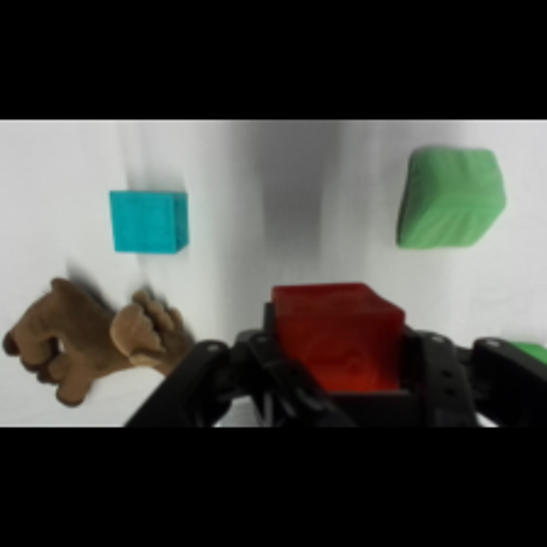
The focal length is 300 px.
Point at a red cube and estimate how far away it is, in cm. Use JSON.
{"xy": [338, 335], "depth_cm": 12.6}
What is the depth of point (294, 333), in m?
0.125
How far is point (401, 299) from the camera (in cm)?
34.2
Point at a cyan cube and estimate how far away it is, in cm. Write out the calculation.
Location: (150, 220)
Endpoints: (148, 191), (148, 252)
Apparent size = 252 - 191 = 61 px
Actual size ≈ 5.5 cm
Distance = focal length * actual size / apparent size = 300 * 5.5 / 61 = 27.0 cm
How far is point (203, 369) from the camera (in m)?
0.098
